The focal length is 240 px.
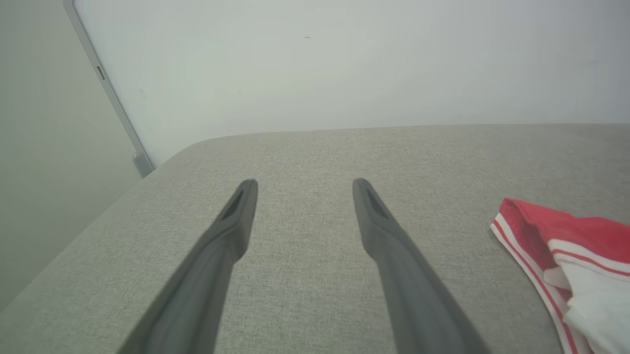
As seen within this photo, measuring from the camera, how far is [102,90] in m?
0.701

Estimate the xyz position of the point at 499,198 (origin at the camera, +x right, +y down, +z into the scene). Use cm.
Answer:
(20.2, 3.2, 25.6)

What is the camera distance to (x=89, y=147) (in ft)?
2.218

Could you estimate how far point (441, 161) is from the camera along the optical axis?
329 mm

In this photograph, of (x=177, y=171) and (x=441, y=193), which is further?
(x=177, y=171)

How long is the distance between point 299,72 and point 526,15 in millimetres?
524

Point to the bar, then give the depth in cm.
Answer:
(106, 88), 70.9 cm

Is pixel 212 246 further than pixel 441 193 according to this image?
No

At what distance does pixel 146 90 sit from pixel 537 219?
0.925 meters

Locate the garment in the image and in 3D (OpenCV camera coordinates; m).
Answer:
[566, 235], at (0.186, 0.050, 0.167)

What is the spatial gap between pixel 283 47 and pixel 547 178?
57.7cm

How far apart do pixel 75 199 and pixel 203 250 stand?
2.814 ft

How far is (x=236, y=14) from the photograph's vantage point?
57.8 centimetres

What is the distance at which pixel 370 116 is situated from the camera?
65.6 cm

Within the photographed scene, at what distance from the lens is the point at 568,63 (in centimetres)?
52.0

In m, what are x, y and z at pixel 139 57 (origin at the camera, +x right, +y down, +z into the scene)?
(-0.503, -0.320, 0.669)

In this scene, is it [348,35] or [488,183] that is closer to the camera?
[488,183]

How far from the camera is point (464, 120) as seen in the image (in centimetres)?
62.6

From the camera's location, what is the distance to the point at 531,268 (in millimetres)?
188
